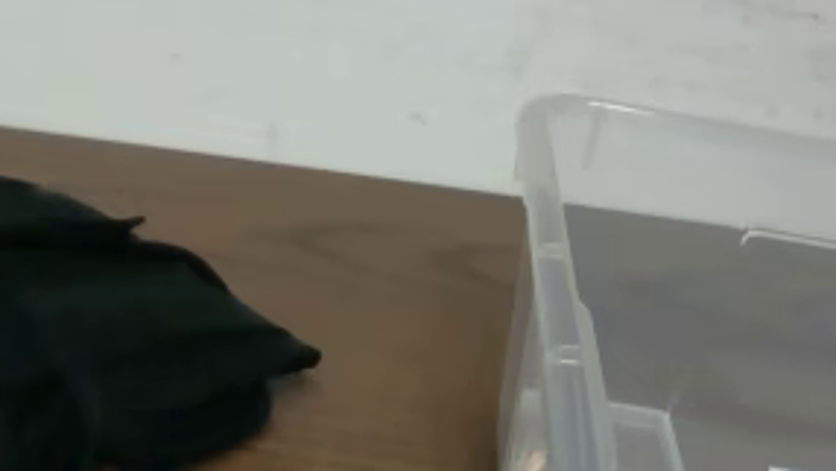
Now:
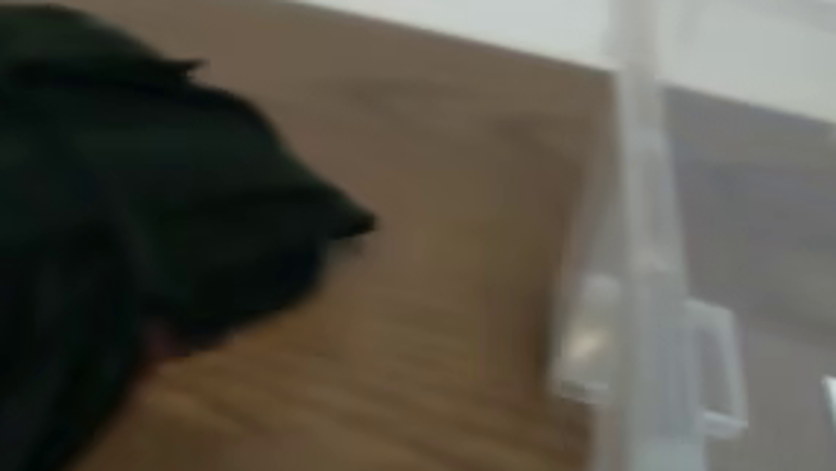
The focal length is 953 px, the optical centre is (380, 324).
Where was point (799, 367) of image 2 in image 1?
[744, 461]
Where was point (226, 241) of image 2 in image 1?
[173, 384]
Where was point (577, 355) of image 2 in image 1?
[521, 467]
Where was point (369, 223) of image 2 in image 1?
[312, 358]
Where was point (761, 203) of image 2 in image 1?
[683, 307]
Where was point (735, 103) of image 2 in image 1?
[645, 217]
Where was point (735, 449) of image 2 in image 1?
out of view
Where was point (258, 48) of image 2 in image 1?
[200, 203]
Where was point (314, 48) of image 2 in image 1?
[253, 199]
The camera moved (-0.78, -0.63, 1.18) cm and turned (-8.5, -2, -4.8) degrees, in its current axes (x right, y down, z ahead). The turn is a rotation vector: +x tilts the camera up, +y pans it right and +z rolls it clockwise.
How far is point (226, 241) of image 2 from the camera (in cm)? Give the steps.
Match in image 1: (173, 384)
Lens distortion: small
Without the rotation = (173, 384) rotated by (8.5, 2, 4.8) degrees = (209, 226)
Shift in x = 209 - 226 = -17 px
Pixels from centre = 209 - 380 = -171 px
Depth = (focal length * move right - pixels from centre * move ahead) / shift = (953 * (-0.78) - (-171) * 1.18) / (-17) = (-743.34 - (-201.78)) / (-17) = -541.56 / (-17) = 31.9 cm
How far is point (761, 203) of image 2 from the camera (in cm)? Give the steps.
Match in image 1: (683, 307)
Lens distortion: small
Without the rotation = (683, 307) rotated by (8.5, 2, 4.8) degrees = (730, 191)
Shift in x = 730 - 761 = -31 px
Pixels from centre = 730 - 380 = 350 px
Depth = (focal length * move right - pixels from centre * move ahead) / shift = (953 * (-0.78) - 350 * 1.18) / (-31) = (-743.34 - 413) / (-31) = -1156.34 / (-31) = 37.3 cm
